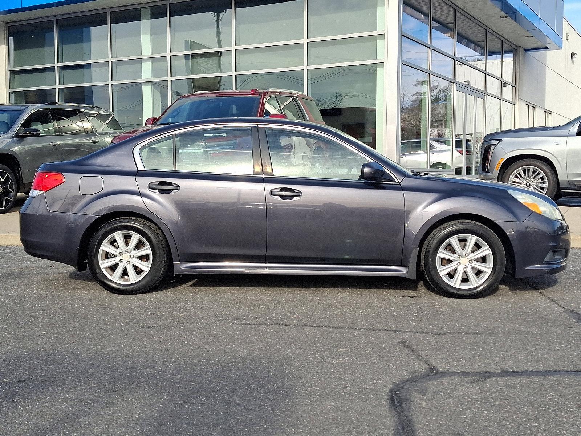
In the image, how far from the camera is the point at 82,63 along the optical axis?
680 inches

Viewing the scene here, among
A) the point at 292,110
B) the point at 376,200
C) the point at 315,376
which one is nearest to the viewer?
the point at 315,376

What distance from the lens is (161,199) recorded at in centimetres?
539

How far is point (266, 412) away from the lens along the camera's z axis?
119 inches

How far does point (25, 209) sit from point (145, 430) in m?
3.43

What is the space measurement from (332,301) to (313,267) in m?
0.33

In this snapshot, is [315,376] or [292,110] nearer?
[315,376]

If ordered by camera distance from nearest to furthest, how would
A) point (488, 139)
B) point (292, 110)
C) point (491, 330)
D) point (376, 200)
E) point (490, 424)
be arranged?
point (490, 424)
point (491, 330)
point (376, 200)
point (292, 110)
point (488, 139)

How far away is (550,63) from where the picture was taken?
2856cm

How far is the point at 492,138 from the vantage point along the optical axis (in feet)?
38.6

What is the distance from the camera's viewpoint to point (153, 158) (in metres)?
5.58

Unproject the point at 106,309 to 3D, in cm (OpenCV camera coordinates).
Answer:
(-147, 73, 504)

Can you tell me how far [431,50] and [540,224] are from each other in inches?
456

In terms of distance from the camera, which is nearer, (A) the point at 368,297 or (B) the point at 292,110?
(A) the point at 368,297

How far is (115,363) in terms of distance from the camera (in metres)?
3.72

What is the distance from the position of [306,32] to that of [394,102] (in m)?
2.82

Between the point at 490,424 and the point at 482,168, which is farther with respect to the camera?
the point at 482,168

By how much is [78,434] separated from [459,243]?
11.5 ft

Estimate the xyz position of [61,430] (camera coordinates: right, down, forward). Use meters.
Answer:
(-1.04, 0.96, 2.85)

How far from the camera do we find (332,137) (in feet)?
18.1

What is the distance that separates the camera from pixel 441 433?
9.14 ft

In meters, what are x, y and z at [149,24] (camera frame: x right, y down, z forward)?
(-3.65, -5.01, 16.36)

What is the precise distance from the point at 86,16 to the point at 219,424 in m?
16.4
